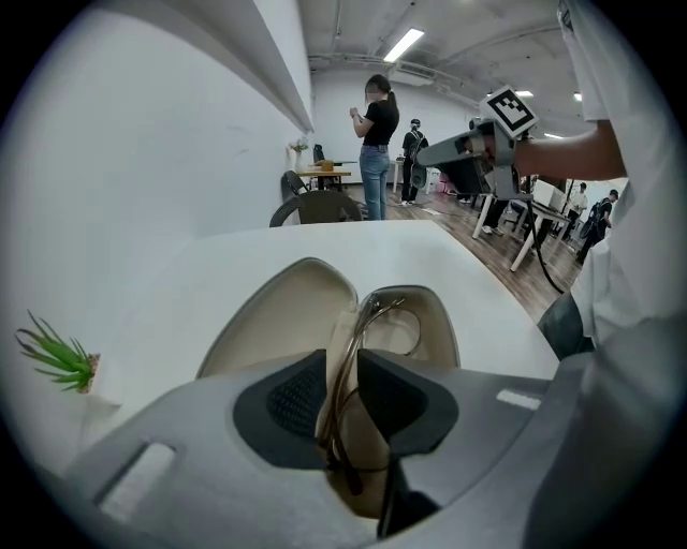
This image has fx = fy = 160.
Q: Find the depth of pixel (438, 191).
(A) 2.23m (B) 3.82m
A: B
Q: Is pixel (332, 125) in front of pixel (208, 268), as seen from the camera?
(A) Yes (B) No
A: B
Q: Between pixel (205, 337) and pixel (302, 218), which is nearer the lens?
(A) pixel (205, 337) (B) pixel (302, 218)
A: A
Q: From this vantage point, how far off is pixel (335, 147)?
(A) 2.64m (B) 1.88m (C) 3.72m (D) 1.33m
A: C
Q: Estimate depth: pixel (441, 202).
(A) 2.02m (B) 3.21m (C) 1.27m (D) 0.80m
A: B
